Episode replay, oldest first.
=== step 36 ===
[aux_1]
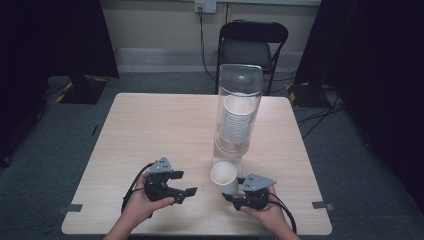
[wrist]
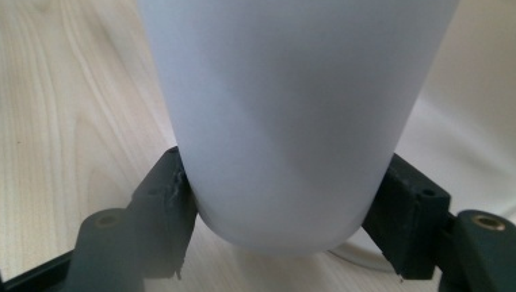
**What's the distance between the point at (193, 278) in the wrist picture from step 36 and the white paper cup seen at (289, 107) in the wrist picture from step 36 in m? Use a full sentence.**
A string stretched from the point at (193, 278) in the wrist picture from step 36 to the white paper cup seen at (289, 107) in the wrist picture from step 36 would measure 0.096 m.

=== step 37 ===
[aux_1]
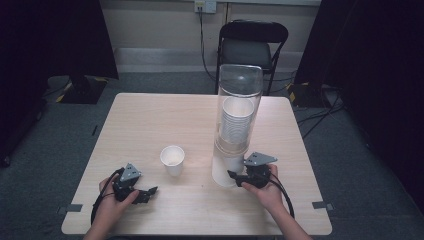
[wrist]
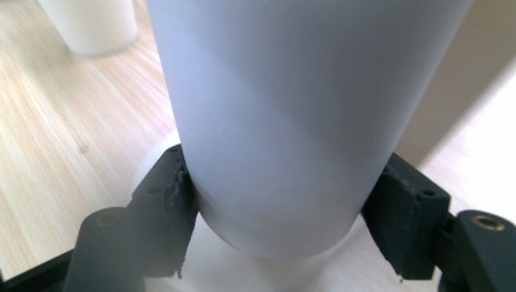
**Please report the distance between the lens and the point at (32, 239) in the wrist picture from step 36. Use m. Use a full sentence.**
The estimated depth of the point at (32, 239) in the wrist picture from step 36 from the camera is 0.118 m.

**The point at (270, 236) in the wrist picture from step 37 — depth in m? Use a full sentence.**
The range from the camera to the point at (270, 236) in the wrist picture from step 37 is 0.074 m.

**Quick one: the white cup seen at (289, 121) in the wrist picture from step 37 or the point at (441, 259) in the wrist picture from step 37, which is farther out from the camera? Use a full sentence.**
Of the point at (441, 259) in the wrist picture from step 37 and the white cup seen at (289, 121) in the wrist picture from step 37, the more distant from the viewpoint is the point at (441, 259) in the wrist picture from step 37.

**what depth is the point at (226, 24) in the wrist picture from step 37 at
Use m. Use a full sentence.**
The picture puts the point at (226, 24) in the wrist picture from step 37 at a depth of 0.040 m.

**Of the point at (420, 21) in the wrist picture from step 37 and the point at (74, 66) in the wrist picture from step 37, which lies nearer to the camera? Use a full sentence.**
Looking at the point at (420, 21) in the wrist picture from step 37 and the point at (74, 66) in the wrist picture from step 37, what sits nearer the lens is the point at (420, 21) in the wrist picture from step 37.

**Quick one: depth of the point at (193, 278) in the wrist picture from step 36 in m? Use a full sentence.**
As far as I can tell, the point at (193, 278) in the wrist picture from step 36 is 0.117 m from the camera.

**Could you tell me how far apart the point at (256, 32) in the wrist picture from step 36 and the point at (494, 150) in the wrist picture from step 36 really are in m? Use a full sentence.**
The distance from the point at (256, 32) in the wrist picture from step 36 to the point at (494, 150) in the wrist picture from step 36 is 0.169 m.

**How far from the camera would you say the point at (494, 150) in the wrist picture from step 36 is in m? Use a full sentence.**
The camera sees the point at (494, 150) in the wrist picture from step 36 at a depth of 0.155 m.

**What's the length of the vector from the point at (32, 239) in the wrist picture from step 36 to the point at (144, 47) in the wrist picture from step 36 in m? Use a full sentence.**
The point at (32, 239) in the wrist picture from step 36 and the point at (144, 47) in the wrist picture from step 36 sit about 0.151 m from each other.

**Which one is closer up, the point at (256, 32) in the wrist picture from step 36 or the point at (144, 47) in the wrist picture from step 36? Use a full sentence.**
Looking at the point at (256, 32) in the wrist picture from step 36 and the point at (144, 47) in the wrist picture from step 36, what sits nearer the lens is the point at (256, 32) in the wrist picture from step 36.

